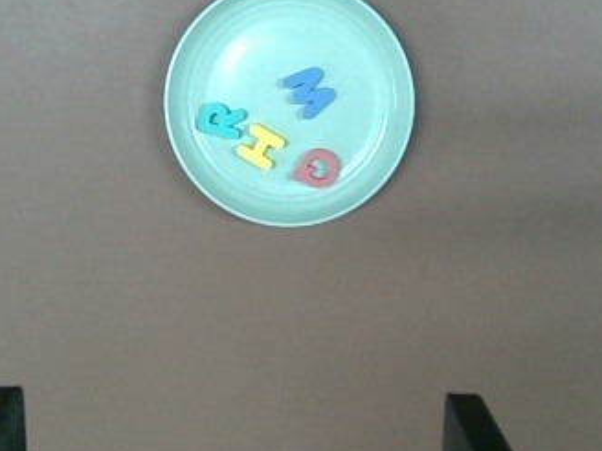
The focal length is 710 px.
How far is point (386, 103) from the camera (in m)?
0.58
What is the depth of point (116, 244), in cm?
61.4
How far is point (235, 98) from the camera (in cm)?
58.9
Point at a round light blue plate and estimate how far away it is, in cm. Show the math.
Pixel: (278, 28)
Endpoints: (164, 102), (413, 102)
Apparent size = 413 − 164 = 249 px
Physical size ≈ 20.0 cm
Depth = focal length × physical size ÷ apparent size = 710 × 20.0 ÷ 249 = 57.0 cm
